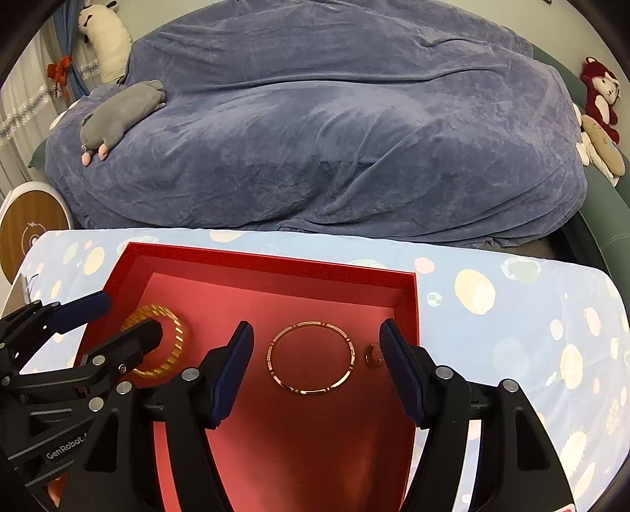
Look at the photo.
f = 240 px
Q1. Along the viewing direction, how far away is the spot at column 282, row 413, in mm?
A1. 143 millimeters

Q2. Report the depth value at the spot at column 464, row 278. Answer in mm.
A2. 197 millimeters

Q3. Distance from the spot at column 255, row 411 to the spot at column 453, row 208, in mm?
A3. 689 millimeters

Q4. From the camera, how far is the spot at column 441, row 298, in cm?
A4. 18.7 centimeters

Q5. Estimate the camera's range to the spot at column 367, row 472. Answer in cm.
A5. 11.5 centimeters

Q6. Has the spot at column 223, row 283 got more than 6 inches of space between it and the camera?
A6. Yes

